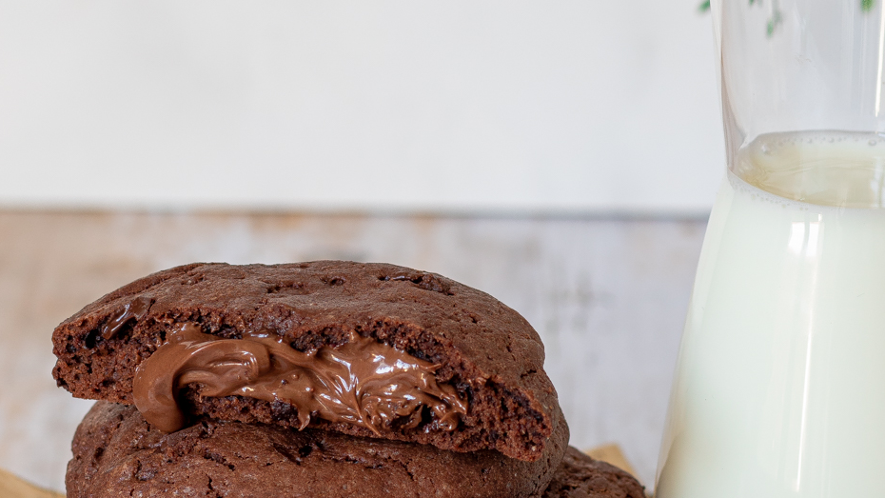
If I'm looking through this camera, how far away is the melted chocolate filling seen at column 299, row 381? 40.7 centimetres.
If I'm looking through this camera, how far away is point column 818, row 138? 44.5 centimetres.
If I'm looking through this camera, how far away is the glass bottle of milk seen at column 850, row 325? 42.8 centimetres.
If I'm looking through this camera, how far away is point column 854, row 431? 43.1 centimetres.
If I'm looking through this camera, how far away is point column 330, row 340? 40.7 centimetres.
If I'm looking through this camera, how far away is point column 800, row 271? 43.0 centimetres.
